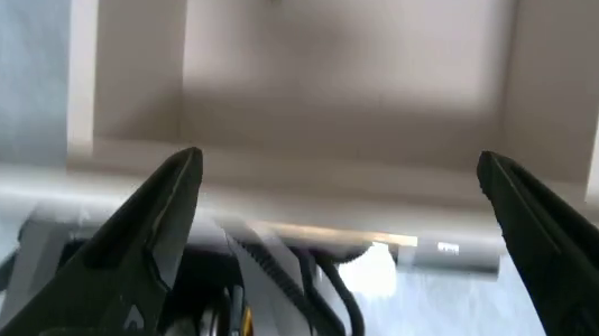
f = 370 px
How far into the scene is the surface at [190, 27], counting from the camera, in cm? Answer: 38.8 cm
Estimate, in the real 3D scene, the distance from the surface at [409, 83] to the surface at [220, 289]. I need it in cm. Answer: 40.9 cm
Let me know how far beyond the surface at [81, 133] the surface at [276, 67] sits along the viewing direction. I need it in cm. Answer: 12.5 cm
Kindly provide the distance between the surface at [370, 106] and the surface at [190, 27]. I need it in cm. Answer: 20.9 cm
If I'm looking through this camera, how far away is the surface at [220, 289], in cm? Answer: 56.3 cm
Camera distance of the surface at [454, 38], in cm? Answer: 37.0 cm
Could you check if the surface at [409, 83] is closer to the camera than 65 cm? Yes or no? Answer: yes
